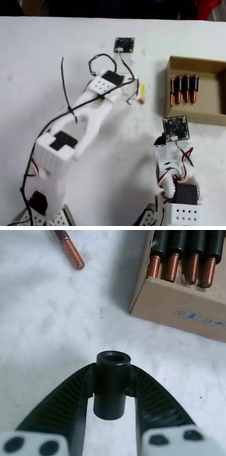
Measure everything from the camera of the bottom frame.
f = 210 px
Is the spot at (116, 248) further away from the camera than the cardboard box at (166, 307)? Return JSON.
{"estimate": true}
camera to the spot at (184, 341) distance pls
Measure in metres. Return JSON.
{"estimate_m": 0.18}
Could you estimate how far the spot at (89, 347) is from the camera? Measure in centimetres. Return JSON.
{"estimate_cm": 17}
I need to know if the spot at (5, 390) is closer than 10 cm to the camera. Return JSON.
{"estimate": false}
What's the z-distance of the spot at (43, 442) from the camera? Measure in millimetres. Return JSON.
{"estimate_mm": 74}
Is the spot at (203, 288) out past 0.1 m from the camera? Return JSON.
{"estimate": true}
